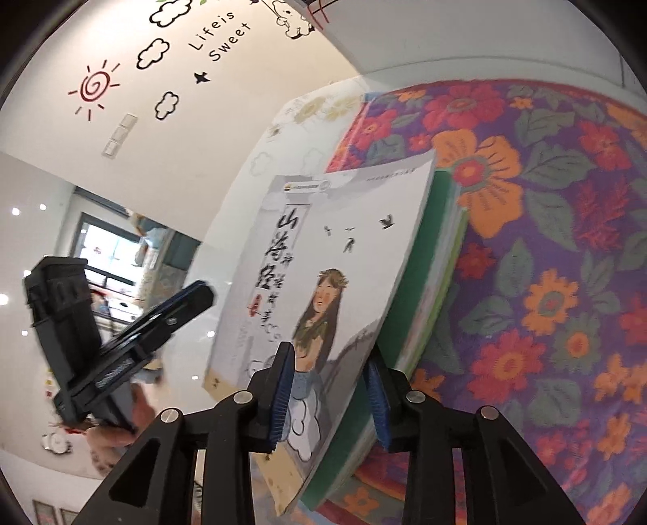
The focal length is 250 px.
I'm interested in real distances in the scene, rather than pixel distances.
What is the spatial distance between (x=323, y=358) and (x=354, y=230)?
0.258ft

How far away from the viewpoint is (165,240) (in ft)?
4.21

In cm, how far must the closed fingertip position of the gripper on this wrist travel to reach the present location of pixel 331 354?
0.2

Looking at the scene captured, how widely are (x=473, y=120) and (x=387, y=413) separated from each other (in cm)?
26.3

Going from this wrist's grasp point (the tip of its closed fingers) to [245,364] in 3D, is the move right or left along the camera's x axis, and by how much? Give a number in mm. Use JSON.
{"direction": "left", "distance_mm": 63}

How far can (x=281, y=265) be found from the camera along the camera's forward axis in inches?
7.49

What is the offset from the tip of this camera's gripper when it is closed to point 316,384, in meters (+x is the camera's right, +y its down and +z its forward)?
(-0.006, 0.018, 0.001)

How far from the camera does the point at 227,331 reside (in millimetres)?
209

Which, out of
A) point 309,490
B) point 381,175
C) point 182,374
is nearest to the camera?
point 309,490

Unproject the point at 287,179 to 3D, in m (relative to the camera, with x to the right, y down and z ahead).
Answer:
(-0.037, -0.103, 0.220)

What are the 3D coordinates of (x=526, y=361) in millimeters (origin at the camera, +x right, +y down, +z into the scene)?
(124, 46, 112)

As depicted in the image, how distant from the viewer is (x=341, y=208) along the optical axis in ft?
0.54

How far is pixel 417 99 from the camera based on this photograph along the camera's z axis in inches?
9.17

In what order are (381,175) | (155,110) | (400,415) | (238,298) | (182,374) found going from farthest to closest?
(155,110) > (182,374) > (238,298) > (381,175) > (400,415)

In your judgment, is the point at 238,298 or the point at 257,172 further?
the point at 257,172

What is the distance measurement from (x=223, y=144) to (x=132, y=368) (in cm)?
144.6

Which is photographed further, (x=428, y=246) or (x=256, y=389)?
(x=428, y=246)

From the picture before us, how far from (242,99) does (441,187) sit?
156.0cm

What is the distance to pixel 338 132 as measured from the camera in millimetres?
329

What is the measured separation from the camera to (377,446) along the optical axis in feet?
0.50

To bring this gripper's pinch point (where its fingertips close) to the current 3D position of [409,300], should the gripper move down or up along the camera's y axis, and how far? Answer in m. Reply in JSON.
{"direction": "up", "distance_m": 0.029}

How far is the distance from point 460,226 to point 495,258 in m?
0.03

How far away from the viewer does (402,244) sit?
122mm

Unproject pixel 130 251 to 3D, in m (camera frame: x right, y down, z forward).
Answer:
(-3.569, -0.637, 3.498)

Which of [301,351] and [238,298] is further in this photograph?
[238,298]

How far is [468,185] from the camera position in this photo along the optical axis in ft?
0.55

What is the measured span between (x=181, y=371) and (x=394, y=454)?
456mm
